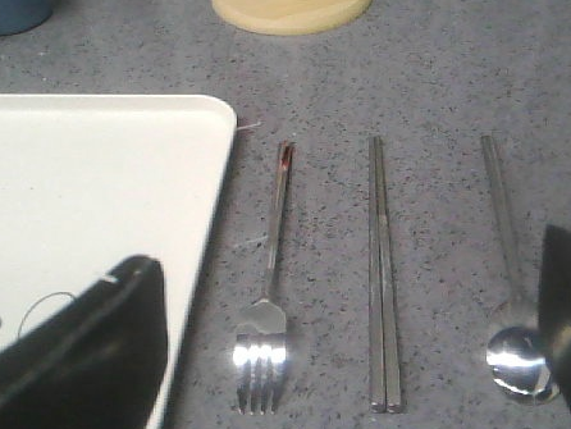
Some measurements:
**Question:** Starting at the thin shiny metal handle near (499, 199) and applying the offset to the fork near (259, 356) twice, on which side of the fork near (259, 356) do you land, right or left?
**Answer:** left

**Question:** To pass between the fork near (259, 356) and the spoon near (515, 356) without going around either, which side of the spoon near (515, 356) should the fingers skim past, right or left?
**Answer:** left

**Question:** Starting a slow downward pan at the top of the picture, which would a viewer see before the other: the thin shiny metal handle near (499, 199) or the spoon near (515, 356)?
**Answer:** the thin shiny metal handle

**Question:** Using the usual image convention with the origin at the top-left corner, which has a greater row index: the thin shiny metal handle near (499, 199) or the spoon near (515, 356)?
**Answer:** the spoon

